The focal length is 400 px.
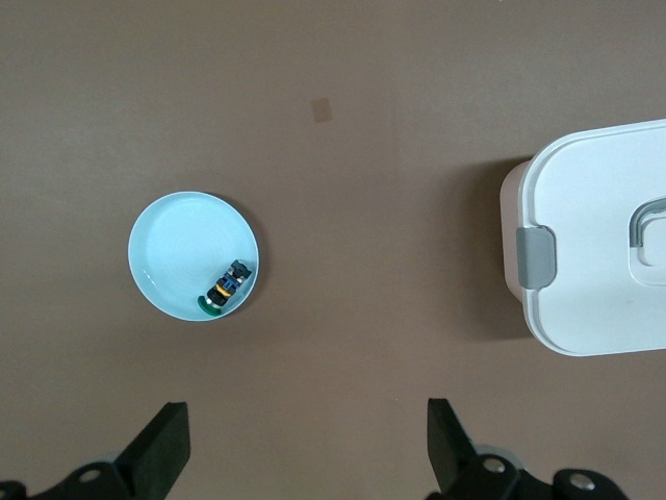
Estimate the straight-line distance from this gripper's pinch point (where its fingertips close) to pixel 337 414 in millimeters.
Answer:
486

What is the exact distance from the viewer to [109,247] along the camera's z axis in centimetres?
58.0

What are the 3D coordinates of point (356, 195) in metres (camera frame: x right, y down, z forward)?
(0.028, -0.081, 0.554)

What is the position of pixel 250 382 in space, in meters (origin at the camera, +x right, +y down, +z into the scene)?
(-0.130, 0.195, 0.611)

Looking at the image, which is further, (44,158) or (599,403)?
(599,403)

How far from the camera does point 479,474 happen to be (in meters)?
0.100

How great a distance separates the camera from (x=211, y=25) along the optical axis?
0.521 m

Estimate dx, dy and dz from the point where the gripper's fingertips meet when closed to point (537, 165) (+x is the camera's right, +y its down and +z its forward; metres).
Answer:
(0.212, -0.152, 0.237)

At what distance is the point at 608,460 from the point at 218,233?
68.0 centimetres

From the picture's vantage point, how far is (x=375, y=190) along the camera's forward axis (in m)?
0.552

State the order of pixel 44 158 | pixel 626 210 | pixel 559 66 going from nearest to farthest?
pixel 626 210, pixel 559 66, pixel 44 158

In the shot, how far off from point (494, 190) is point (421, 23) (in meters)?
0.236

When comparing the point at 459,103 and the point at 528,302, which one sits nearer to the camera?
the point at 528,302

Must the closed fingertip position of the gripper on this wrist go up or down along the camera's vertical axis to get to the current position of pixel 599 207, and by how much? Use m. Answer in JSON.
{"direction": "up", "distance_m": 0.109}

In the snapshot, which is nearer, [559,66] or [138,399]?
[559,66]

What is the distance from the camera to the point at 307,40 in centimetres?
52.0

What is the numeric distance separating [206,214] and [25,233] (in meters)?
0.272

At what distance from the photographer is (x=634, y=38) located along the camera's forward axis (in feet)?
1.666

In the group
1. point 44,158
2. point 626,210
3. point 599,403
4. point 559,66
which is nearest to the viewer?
point 626,210

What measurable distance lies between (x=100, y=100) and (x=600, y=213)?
62.7 centimetres

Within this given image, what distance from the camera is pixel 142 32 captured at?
20.72 inches

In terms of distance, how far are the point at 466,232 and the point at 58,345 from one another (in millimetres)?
630

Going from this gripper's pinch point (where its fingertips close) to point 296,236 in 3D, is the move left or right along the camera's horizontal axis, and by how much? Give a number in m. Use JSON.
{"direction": "left", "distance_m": 0.046}

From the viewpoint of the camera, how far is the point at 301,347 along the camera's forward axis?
0.597m

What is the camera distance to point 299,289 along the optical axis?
581 millimetres

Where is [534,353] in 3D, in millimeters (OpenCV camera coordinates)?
(290, 145, 587)

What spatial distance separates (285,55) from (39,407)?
65.2 cm
